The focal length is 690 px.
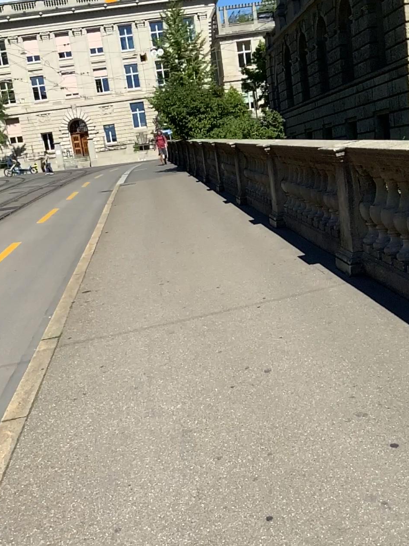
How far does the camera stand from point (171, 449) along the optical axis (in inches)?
124

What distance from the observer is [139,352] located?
4616 millimetres

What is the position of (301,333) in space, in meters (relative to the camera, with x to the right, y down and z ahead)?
(0.64, 0.40, 4.51)

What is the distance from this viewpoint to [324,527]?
2340 mm

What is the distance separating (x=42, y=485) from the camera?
9.87 feet

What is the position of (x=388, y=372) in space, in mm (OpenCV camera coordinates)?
(973, 525, 3620)

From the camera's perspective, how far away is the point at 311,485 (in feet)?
8.63

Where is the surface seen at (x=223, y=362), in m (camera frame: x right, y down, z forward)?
(0.12, 0.55, 4.20)

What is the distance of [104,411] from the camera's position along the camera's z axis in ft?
12.3

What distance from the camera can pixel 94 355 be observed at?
470cm

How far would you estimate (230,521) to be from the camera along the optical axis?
2.48 m

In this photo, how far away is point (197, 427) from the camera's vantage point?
3.35 metres
